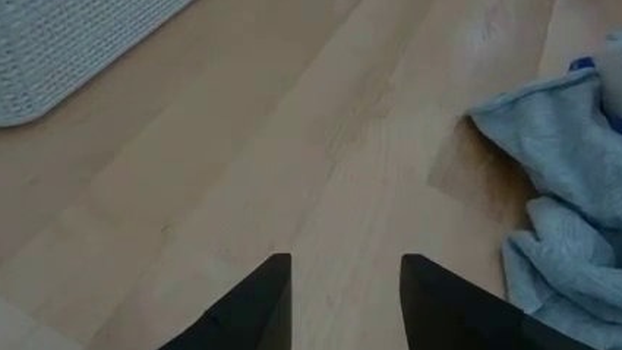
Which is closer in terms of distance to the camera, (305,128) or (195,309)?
(195,309)

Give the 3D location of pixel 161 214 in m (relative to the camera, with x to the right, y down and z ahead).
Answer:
(-0.061, 0.016, 0.193)

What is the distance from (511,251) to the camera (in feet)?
0.718

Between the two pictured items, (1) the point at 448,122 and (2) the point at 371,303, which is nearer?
(2) the point at 371,303

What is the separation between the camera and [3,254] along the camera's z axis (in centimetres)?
16.8

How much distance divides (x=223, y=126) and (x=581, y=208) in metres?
0.170

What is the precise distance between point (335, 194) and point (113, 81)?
120 millimetres

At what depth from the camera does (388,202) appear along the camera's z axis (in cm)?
22.7

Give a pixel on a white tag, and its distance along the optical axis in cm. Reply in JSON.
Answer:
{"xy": [619, 81], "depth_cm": 23.1}

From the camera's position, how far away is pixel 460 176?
250mm

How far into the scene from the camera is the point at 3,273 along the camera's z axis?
0.164m

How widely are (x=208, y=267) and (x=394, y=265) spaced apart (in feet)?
0.263

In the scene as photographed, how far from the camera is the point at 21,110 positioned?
0.645ft

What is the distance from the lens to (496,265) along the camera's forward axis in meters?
0.221

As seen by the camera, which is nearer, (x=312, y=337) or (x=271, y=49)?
(x=312, y=337)

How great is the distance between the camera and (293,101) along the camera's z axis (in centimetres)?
25.2

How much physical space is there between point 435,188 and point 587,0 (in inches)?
11.63

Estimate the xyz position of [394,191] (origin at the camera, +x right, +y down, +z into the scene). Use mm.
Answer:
(41, 8, 233)
